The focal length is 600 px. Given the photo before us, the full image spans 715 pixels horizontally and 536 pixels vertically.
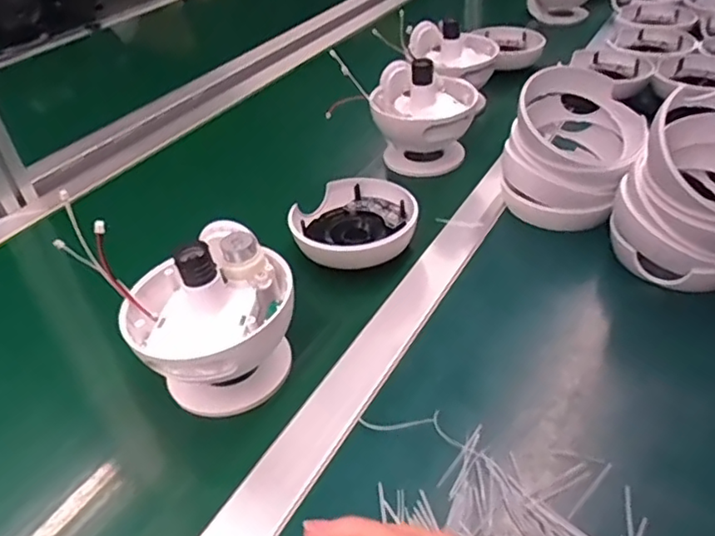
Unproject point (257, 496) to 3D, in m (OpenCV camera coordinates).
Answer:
(-0.072, 0.165, 0.433)

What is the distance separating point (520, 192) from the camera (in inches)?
22.08

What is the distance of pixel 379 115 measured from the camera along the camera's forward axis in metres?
0.648

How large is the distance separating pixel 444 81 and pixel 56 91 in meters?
0.927

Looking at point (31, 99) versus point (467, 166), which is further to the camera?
point (31, 99)

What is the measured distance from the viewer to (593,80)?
0.577 metres

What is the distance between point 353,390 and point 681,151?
361mm

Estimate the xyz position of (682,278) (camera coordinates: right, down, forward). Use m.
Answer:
(0.265, 0.009, 0.483)

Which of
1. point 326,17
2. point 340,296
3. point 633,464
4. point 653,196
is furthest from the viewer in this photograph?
point 326,17

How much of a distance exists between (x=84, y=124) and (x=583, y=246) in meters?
1.185

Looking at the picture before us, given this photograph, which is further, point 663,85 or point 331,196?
point 663,85

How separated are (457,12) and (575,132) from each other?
1.281 meters

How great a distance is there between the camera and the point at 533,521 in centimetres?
34.5

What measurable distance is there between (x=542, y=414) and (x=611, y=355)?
3.25 inches

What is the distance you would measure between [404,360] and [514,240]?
0.644 ft

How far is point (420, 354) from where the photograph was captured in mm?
448

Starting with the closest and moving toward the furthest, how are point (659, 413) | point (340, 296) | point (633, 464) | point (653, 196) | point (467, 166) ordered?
1. point (633, 464)
2. point (659, 413)
3. point (653, 196)
4. point (340, 296)
5. point (467, 166)

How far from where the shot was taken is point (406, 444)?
0.393 metres

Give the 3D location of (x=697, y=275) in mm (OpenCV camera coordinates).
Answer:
(275, 6, 477)

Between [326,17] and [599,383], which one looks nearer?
[599,383]

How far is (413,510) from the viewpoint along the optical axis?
1.164ft

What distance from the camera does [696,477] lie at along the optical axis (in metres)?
0.359

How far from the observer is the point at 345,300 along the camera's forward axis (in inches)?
23.04
